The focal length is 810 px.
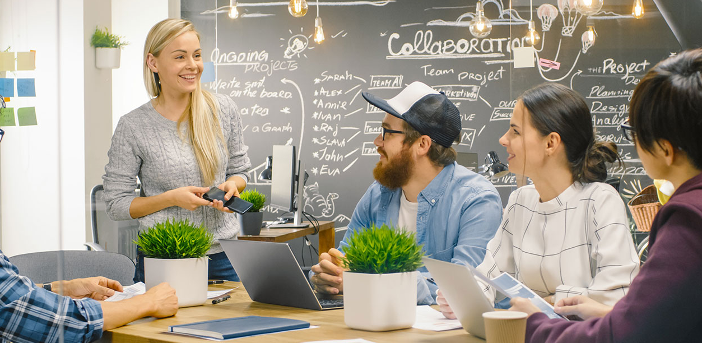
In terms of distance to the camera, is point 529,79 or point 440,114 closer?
point 440,114

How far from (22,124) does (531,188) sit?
1171 mm

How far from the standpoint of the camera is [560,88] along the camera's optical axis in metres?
1.93

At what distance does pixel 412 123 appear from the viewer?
2.25m

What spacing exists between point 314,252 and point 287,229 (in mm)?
1915

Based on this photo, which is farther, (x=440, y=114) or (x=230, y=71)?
(x=230, y=71)

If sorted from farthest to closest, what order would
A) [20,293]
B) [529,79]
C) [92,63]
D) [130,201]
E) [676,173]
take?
1. [529,79]
2. [130,201]
3. [92,63]
4. [20,293]
5. [676,173]

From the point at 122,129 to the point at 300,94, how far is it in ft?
13.1

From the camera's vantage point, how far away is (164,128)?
2595 millimetres

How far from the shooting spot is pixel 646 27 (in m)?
5.74

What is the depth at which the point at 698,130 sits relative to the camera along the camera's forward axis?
1.19 metres

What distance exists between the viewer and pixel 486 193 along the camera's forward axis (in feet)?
7.13

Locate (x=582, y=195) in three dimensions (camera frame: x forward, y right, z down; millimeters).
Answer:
(1840, 537, 56)

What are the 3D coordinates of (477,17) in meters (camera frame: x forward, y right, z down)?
(5.56, 0.87, -1.07)

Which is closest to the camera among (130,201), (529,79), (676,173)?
(676,173)

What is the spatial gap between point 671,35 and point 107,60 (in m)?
4.54

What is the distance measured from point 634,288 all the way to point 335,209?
535 cm

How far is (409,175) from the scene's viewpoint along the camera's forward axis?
7.44ft

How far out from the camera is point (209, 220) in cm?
257

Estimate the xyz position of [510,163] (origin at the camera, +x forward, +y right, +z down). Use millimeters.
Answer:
(2053, 408, -21)

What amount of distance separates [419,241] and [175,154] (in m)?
0.86

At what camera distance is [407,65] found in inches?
247

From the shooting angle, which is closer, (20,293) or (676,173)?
(676,173)
